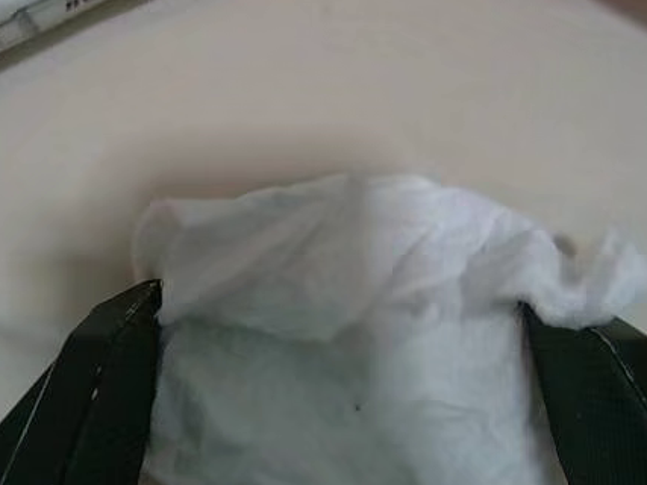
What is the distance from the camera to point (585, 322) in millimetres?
84

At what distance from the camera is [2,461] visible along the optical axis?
2.53 inches

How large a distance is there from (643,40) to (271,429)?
0.098 m

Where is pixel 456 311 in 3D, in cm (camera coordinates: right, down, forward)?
(1.9, 1.0, 8.8)

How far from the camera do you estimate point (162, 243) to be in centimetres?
9.3

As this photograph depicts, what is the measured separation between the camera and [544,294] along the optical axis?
84mm

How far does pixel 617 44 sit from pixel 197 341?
9.5 cm

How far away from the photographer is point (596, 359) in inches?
3.10

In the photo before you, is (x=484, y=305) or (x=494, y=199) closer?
(x=484, y=305)

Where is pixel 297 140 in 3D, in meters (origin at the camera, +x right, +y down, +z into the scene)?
(-0.005, -0.019, 0.111)

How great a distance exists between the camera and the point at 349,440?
87mm

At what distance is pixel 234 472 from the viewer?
0.287 feet

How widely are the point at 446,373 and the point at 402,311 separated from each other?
0.011m

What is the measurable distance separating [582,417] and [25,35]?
0.110 m

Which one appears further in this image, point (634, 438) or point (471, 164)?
point (471, 164)

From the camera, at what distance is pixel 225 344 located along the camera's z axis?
0.299ft

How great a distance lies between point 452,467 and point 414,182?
3.9 cm

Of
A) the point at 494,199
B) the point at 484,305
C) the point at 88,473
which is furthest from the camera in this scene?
the point at 494,199

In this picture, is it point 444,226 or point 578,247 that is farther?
point 578,247

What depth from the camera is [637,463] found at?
7.3cm

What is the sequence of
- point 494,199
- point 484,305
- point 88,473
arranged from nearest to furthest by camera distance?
point 88,473
point 484,305
point 494,199

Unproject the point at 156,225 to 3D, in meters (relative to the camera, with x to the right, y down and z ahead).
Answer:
(-0.026, -0.003, 0.093)

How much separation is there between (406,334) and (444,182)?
0.118ft
